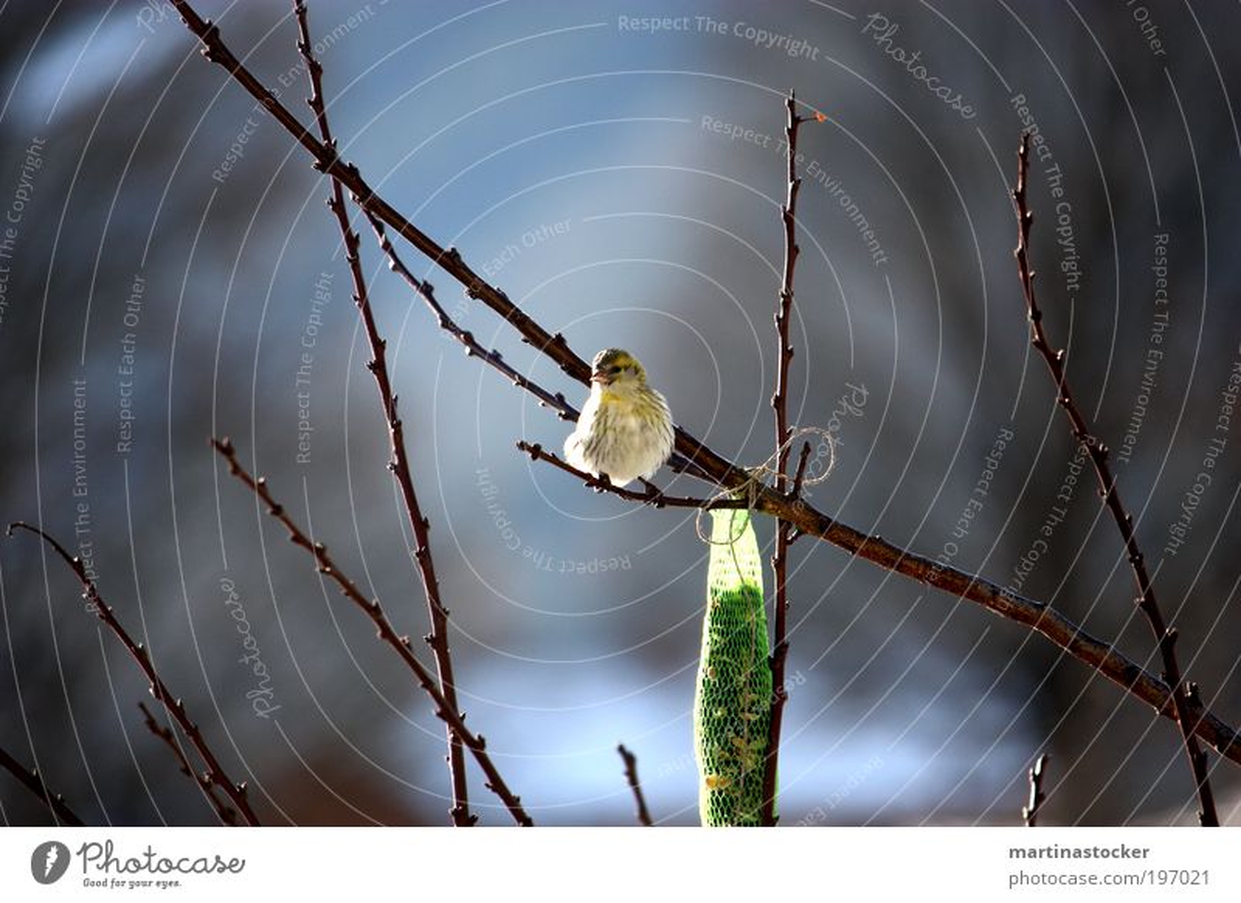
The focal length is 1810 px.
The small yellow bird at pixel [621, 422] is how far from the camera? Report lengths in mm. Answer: Around 1277 mm.
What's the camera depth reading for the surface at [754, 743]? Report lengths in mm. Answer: Around 1181 mm.
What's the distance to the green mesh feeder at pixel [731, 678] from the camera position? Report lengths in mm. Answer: Around 1190 mm.
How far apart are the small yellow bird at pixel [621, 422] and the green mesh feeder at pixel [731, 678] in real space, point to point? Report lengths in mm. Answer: Around 204 mm.
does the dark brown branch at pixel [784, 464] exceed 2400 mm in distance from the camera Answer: No.
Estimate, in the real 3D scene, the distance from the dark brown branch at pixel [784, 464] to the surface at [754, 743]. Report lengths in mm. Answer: Around 183 mm.
